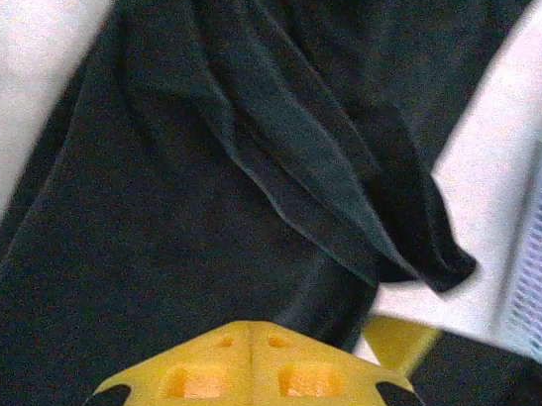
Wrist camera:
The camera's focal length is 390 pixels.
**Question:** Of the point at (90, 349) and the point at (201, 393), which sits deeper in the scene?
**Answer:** The point at (90, 349).

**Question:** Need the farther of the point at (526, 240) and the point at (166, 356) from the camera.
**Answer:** The point at (526, 240).

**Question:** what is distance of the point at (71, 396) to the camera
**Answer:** ~0.155 metres.

